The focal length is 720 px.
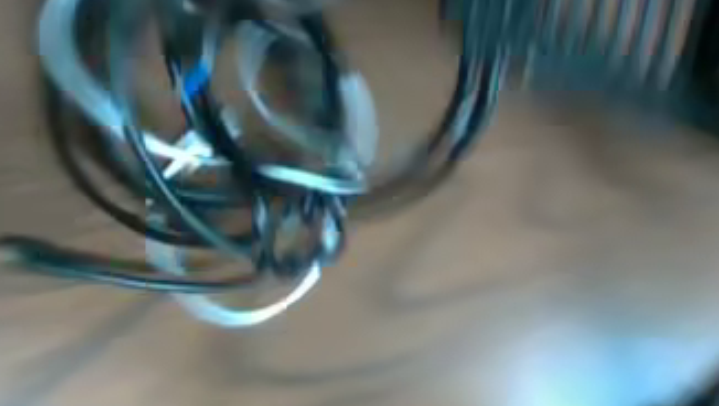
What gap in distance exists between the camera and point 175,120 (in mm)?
308

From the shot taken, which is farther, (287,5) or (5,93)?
(287,5)

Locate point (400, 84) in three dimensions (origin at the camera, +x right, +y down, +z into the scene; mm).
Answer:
(21, -66, 415)

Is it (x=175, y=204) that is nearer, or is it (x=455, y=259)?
(x=175, y=204)

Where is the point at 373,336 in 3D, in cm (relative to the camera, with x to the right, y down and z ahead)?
(0.6, 6.7, 35.9)

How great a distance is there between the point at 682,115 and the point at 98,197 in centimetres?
21.0

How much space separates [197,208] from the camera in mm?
304

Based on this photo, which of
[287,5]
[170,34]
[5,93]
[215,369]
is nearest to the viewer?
[5,93]

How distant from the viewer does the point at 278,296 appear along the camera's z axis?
12.81 inches

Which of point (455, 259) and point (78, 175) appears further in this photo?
point (455, 259)

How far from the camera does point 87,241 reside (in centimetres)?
26.8

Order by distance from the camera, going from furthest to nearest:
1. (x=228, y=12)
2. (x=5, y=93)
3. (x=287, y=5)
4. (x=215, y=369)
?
1. (x=287, y=5)
2. (x=228, y=12)
3. (x=215, y=369)
4. (x=5, y=93)

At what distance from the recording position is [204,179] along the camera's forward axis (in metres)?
0.310

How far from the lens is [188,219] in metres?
0.300

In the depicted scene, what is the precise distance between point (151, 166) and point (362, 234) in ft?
0.401

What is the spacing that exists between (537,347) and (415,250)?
111 mm

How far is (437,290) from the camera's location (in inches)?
15.69

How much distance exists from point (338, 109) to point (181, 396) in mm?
167

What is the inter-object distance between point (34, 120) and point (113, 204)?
0.045 meters

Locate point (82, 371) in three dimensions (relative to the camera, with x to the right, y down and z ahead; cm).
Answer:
(-10.4, 6.3, 25.5)

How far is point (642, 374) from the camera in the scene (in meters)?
0.521

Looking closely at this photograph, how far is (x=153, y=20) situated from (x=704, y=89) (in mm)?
236

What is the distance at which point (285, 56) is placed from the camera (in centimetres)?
35.8
